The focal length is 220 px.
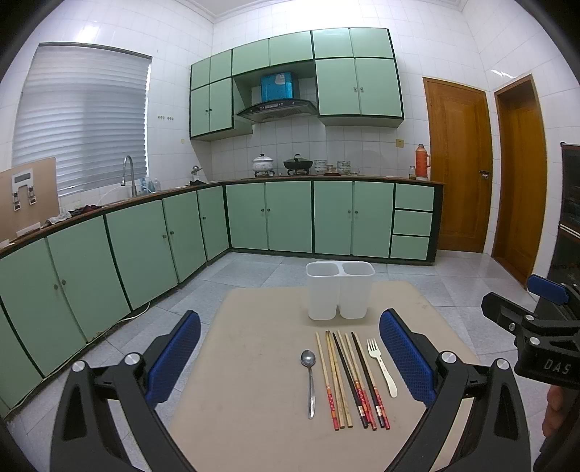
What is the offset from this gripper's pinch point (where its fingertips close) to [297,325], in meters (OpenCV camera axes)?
(0.016, 0.144, 0.363)

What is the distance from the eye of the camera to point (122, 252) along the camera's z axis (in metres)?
1.15

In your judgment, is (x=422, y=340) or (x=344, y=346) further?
(x=344, y=346)

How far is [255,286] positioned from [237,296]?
111.4 centimetres

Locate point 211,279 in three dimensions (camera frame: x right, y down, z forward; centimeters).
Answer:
(-67.9, 27.5, 183.5)

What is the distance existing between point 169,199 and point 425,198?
2115mm

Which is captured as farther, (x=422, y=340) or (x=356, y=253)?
(x=356, y=253)

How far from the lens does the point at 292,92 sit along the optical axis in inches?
76.28

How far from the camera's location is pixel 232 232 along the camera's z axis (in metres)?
2.38

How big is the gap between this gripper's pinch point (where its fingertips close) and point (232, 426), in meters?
0.28

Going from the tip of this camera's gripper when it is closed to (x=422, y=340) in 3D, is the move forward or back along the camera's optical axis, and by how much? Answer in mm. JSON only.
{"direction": "back", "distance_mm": 51}

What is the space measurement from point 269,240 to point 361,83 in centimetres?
182.1

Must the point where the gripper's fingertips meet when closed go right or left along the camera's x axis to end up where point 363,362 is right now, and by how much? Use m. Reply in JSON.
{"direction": "right", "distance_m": 0.139}

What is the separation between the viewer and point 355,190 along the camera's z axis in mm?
1845

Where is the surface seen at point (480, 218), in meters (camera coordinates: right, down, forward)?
(2.301, -0.355, 1.938)

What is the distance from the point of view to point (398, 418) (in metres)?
0.24

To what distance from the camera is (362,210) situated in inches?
74.20

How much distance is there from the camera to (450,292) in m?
1.40

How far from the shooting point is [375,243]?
1.94 m

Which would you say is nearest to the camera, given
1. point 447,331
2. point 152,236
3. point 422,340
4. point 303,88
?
point 422,340

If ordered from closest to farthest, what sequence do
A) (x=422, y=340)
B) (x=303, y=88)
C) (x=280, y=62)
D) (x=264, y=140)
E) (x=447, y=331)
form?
1. (x=422, y=340)
2. (x=447, y=331)
3. (x=280, y=62)
4. (x=303, y=88)
5. (x=264, y=140)

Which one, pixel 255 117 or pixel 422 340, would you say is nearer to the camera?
pixel 422 340

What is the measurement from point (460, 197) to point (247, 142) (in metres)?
2.65

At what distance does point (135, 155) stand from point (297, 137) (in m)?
1.75

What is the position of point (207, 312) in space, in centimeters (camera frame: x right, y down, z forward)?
(-55.2, 43.4, 137.2)

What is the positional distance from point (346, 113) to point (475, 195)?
5.826 feet

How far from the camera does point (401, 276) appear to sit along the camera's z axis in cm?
171.8
